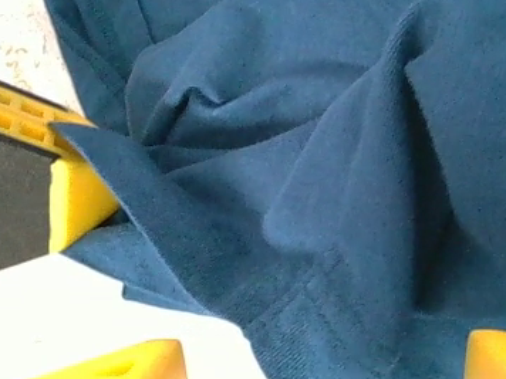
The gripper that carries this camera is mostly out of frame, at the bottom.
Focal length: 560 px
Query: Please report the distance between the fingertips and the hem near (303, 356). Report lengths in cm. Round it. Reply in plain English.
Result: The Euclidean distance from the gripper fingertips to the hem near (303, 356) is 3 cm.
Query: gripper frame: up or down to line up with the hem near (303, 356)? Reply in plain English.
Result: In the tool frame, pointing straight at the hem near (303, 356) requires the gripper to move down.
